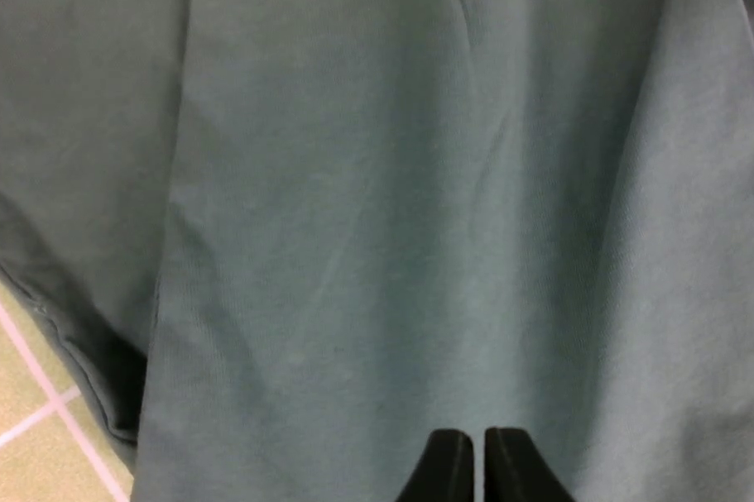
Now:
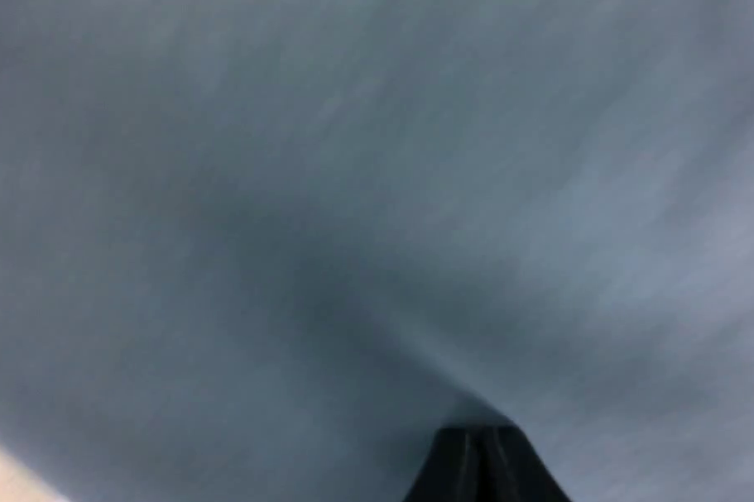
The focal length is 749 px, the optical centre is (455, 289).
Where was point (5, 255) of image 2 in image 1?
out of view
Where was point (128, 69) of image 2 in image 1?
out of view
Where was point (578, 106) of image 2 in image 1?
out of view
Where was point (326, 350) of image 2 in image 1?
out of view
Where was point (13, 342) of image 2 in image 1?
out of view
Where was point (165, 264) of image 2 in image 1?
out of view
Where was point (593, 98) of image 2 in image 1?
out of view
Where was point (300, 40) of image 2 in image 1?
out of view
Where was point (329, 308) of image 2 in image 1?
out of view
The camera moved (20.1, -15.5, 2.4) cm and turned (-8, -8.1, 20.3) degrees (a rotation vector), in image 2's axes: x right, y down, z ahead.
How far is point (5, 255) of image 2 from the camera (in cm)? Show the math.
In image 1: out of view, so can't triangulate
Depth by eye ~ 12.1 cm
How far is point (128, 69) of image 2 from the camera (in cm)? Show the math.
In image 1: out of view, so can't triangulate
Depth by eye ~ 11.1 cm
